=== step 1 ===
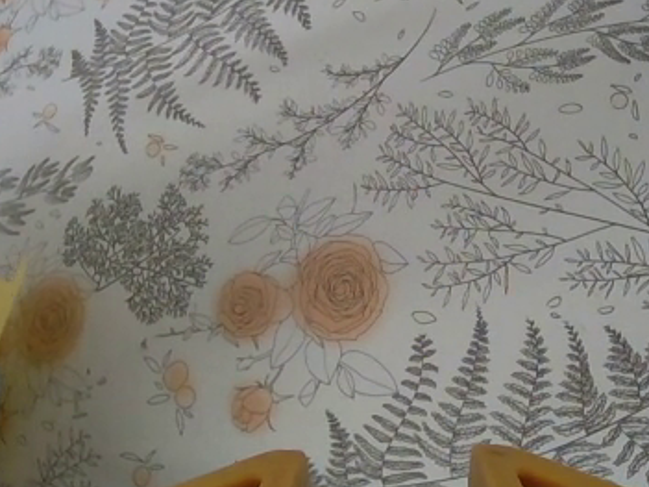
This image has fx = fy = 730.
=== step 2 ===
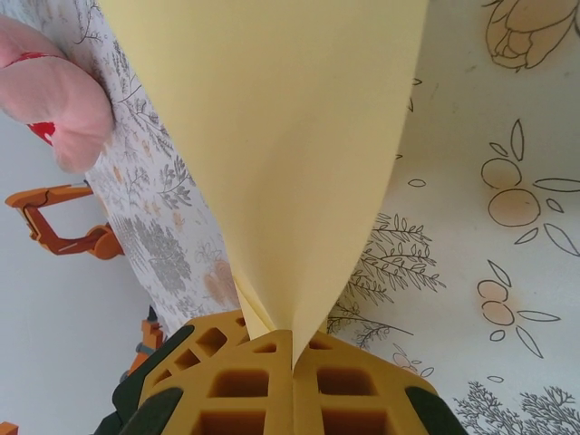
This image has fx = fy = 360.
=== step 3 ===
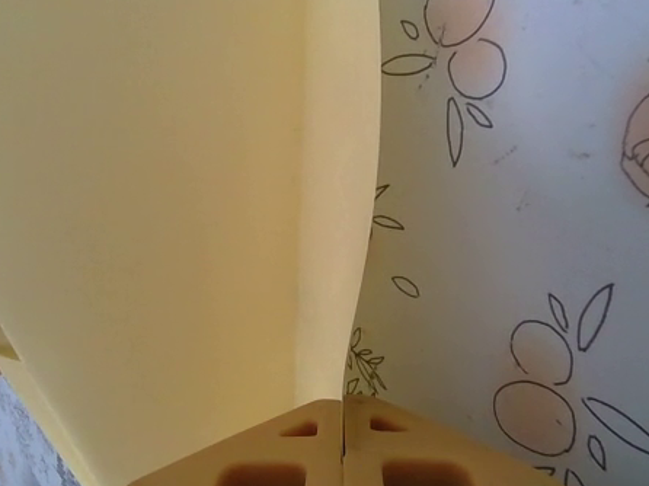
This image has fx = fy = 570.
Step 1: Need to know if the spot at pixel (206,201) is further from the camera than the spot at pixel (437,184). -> yes
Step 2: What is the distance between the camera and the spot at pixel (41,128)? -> 29.3 centimetres
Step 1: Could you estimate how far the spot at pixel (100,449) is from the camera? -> 31.6 centimetres
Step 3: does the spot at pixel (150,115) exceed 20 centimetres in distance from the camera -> no
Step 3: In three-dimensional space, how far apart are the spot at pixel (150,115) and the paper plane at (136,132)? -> 0.4 centimetres
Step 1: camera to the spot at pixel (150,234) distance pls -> 32.6 centimetres
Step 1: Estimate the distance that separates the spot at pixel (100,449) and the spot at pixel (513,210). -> 19.8 centimetres
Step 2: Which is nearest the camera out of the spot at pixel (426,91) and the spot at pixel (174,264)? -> the spot at pixel (426,91)
